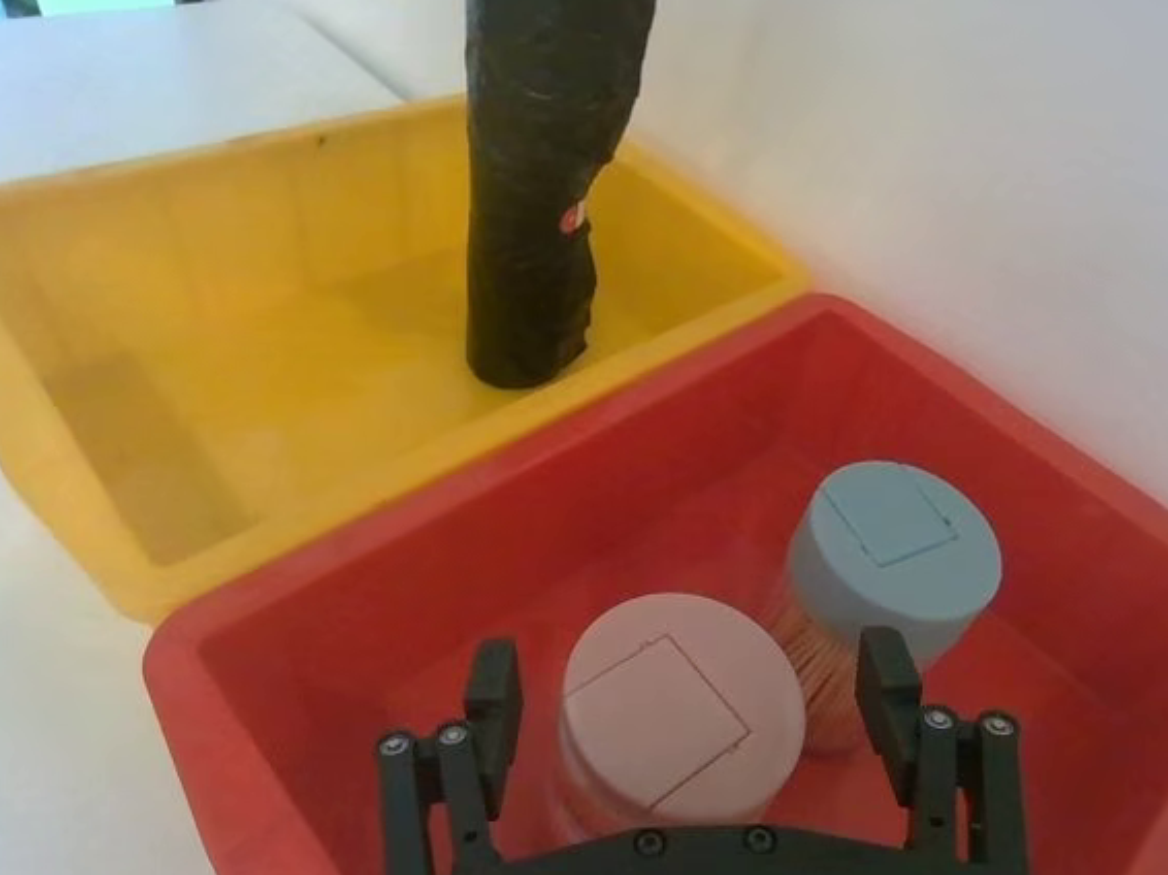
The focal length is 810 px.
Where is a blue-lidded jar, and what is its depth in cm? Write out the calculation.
Position in the image: (896, 556)
Opposite edges: (793, 535), (930, 664)
Size in the image = sqrt((930 - 793)**2 + (664 - 535)**2) = 188 px
Real size ~ 4.6 cm
Depth = focal length * real size / size in the image = 810 * 4.6 / 188 = 19.8 cm
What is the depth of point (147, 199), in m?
0.284
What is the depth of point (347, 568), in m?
0.187
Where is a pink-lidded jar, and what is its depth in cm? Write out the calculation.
Position in the image: (663, 725)
Opposite edges: (580, 638), (787, 777)
Size in the image = sqrt((787 - 580)**2 + (777 - 638)**2) = 249 px
Real size ~ 4.8 cm
Depth = focal length * real size / size in the image = 810 * 4.8 / 249 = 15.6 cm
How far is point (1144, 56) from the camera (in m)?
0.231
